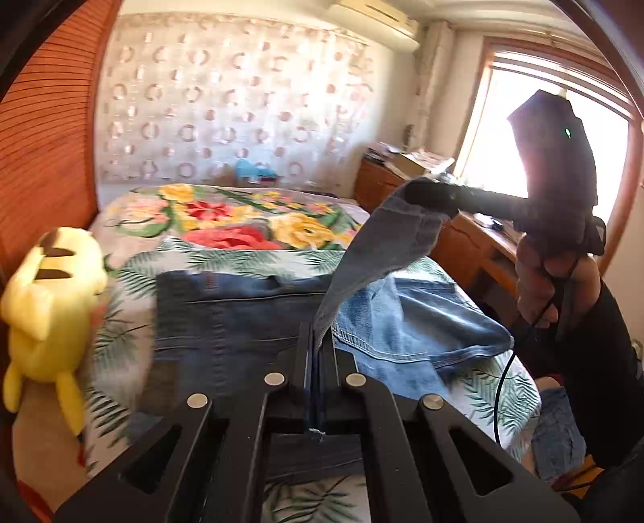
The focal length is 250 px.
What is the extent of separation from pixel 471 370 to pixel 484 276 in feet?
4.30

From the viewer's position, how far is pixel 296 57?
144.9cm

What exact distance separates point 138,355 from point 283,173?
2086 millimetres

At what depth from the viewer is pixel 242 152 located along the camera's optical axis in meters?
1.85

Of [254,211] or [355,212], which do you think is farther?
[355,212]

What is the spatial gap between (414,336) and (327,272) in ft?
0.60

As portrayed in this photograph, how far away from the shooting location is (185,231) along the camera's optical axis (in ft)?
2.90

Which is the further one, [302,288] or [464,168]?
[464,168]

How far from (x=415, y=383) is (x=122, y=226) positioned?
1.02 meters

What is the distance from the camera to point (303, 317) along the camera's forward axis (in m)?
0.30

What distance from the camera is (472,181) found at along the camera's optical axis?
1.74 meters

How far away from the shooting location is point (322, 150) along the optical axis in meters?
2.04

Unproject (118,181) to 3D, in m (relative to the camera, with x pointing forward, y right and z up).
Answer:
(1.482, -1.631, 0.746)

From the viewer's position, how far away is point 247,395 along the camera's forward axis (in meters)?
0.07

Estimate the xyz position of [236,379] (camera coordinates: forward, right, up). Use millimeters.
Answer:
(221, -78, -106)

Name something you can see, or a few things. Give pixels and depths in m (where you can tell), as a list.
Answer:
- wooden dresser [475, 241]: 1.294 m
- floral bedspread [242, 217]: 1.092 m
- yellow plush toy [52, 306]

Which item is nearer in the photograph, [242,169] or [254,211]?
[254,211]

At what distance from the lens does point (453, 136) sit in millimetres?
1701
